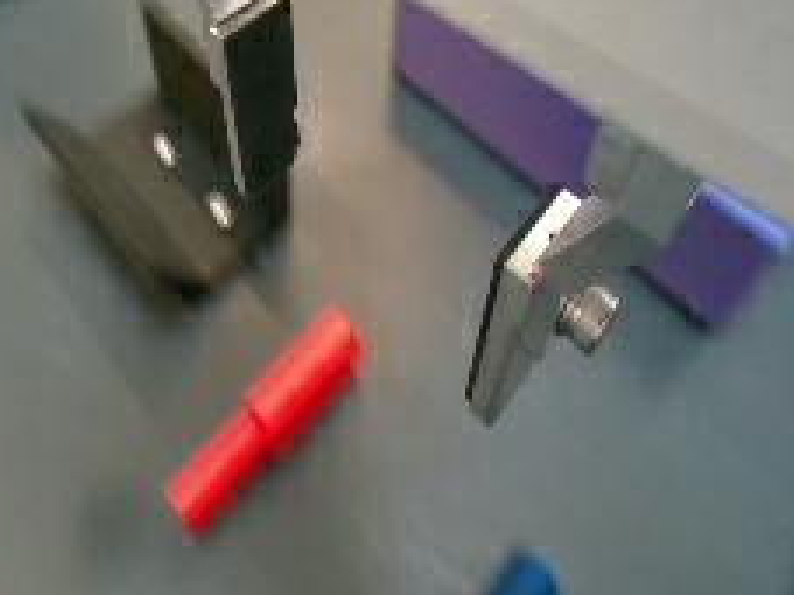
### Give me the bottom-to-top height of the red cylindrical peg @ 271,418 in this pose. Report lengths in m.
0.021 m

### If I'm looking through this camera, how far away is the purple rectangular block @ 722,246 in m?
0.262 m

